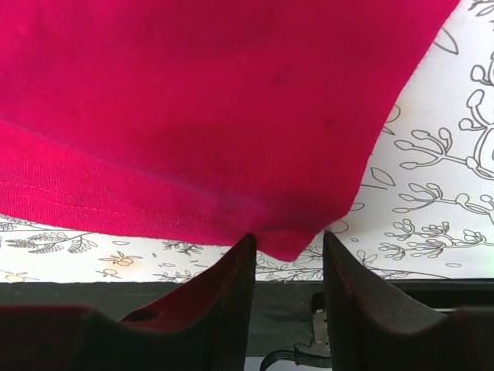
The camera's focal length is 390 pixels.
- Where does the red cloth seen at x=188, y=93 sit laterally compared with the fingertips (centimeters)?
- left: 2.4 centimeters
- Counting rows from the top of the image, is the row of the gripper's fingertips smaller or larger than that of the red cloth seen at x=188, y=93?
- larger
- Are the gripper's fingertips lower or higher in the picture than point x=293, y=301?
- higher
